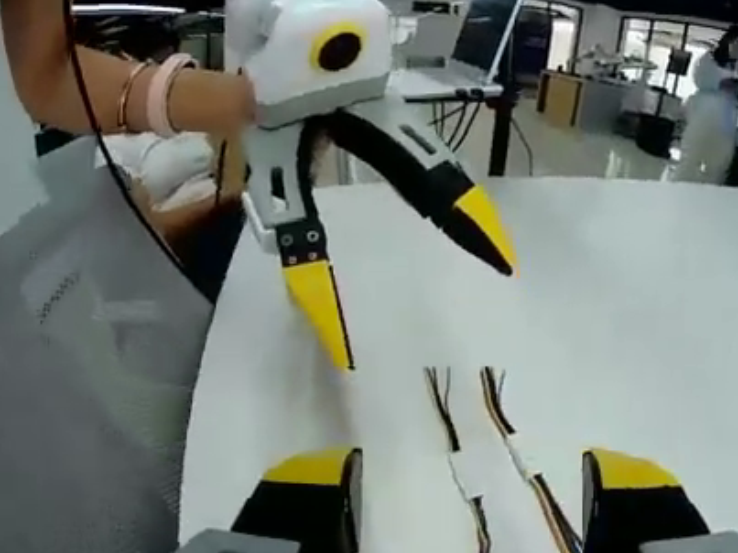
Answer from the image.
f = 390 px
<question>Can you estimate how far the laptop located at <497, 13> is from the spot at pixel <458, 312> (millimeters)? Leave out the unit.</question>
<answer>516</answer>
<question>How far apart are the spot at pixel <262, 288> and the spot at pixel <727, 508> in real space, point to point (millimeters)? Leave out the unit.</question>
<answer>436</answer>
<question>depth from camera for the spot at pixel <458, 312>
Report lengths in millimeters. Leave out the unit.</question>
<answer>332</answer>
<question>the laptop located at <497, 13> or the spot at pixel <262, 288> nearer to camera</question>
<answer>spot at pixel <262, 288></answer>
